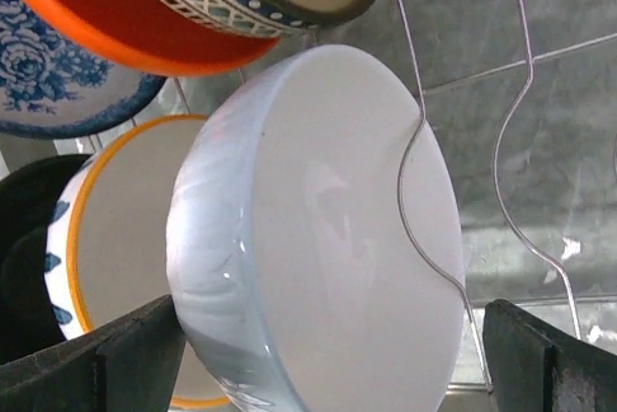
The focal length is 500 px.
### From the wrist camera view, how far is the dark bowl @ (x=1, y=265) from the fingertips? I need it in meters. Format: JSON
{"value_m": 0.198}

